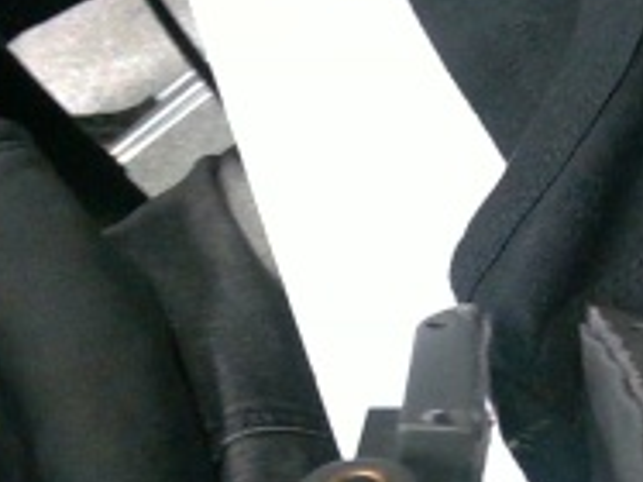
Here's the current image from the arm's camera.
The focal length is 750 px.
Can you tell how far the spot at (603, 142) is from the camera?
12.7 cm, roughly.
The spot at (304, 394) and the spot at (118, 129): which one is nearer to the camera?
the spot at (304, 394)
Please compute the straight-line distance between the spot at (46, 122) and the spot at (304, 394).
Approximately 30.4 cm.
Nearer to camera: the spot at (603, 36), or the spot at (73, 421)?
the spot at (603, 36)
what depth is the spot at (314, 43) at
Roughly 21.6 cm.
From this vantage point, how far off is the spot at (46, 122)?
49.8 cm or so.
